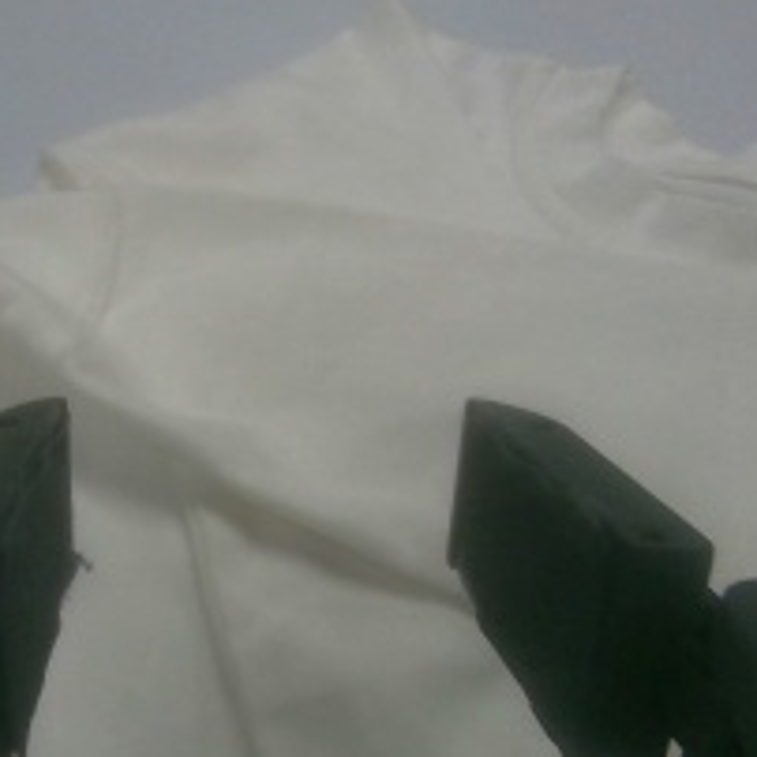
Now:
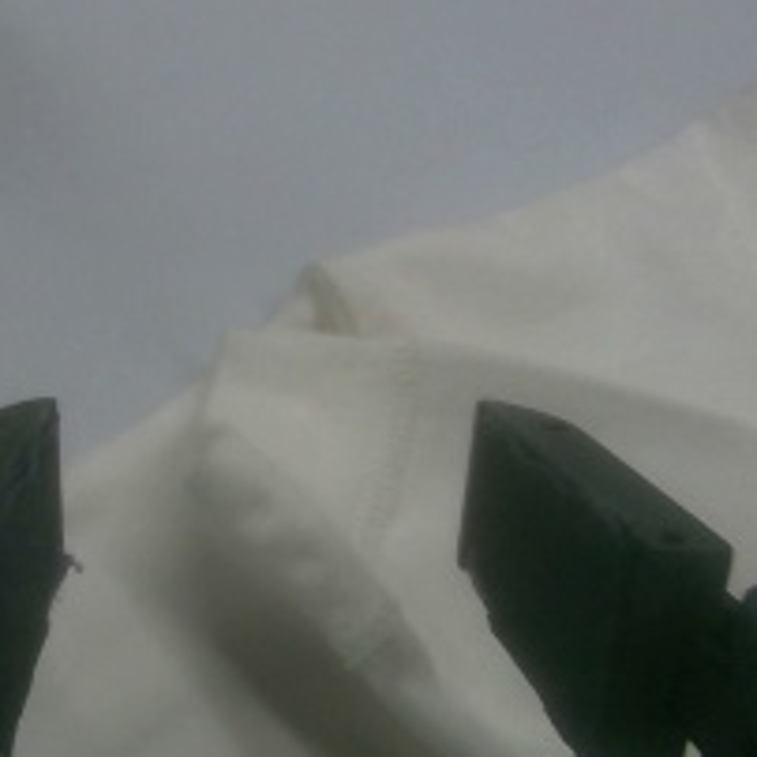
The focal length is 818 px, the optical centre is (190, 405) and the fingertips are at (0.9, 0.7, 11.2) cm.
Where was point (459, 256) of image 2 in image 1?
[159, 132]
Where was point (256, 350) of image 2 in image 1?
[3, 211]
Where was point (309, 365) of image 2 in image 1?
[43, 214]
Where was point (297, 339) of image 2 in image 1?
[34, 199]
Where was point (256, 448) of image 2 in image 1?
[0, 267]
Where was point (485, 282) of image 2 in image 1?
[180, 147]
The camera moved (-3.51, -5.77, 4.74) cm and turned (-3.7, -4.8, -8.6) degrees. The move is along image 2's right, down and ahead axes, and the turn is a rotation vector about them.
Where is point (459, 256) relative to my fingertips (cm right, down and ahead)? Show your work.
Match in image 1: (159, 132)
Lens distortion: small
Corrected for the turn = (159, 132) rotated by (3.7, 4.8, 8.6) degrees = (274, 75)
Shift in x = 274 − 459 = -185 px
Pixels from centre = 274 − 190 = 84 px
Depth = (focal length × move right − pixels from centre × move ahead) ÷ shift = (818 × (-3.51) − 84 × 4.74) ÷ (-185) = (-2871.18 − 398.16) ÷ (-185) = -3269.34 ÷ (-185) = 17.7 cm
Right of the camera = (x − centre x) × depth ÷ focal length = (459 − 190) × 17.7 ÷ 818 = 5.8 cm
Down from the camera = (y − centre y) × depth ÷ focal length = (256 − 405) × 17.7 ÷ 818 = -3.2 cm
From the fingertips = (right, down, depth) − fingertips = (5.8, -3.2, 17.7) − (0.9, 0.7, 11.2) = (4.9, -3.9, 6.5) cm
Is that point where the fingertips would close? no
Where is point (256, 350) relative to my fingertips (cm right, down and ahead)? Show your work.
Match in image 1: (3, 211)
Lens distortion: small
Corrected for the turn = (3, 211) rotated by (3.7, 4.8, 8.6) degrees = (106, 137)
Shift in y = 137 − 350 = -213 px
Pixels from centre = 137 − 405 = -268 px
Depth = (focal length × move down − pixels from centre × move ahead) ÷ shift = (818 × (-5.77) − (-268) × 4.74) ÷ (-213) = (-4719.86 − (-1270.32)) ÷ (-213) = -3449.54 ÷ (-213) = 16.2 cm
Right of the camera = (x − centre x) × depth ÷ focal length = (256 − 190) × 16.2 ÷ 818 = 1.3 cm
Down from the camera = (y − centre y) × depth ÷ focal length = (350 − 405) × 16.2 ÷ 818 = -1.1 cm
From the fingertips = (right, down, depth) − fingertips = (1.3, -1.1, 16.2) − (0.9, 0.7, 11.2) = (0.4, -1.8, 5.0) cm
Is that point where the fingertips would close? no
